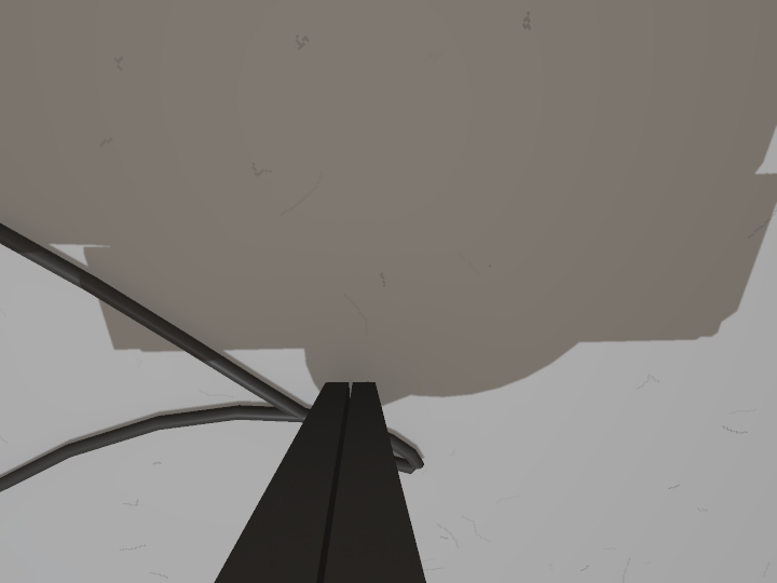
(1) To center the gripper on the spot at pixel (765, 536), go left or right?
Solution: right
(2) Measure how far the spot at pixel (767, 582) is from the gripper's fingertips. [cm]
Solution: 16.3 cm
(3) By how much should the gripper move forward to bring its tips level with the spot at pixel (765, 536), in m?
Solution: 0.006 m
